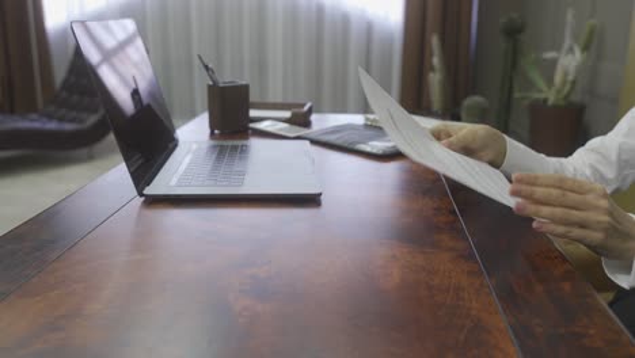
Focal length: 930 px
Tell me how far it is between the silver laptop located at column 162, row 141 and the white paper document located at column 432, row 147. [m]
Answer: 0.51
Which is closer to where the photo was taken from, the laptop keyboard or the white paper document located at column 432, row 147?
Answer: white paper document
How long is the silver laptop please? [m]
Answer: 0.44
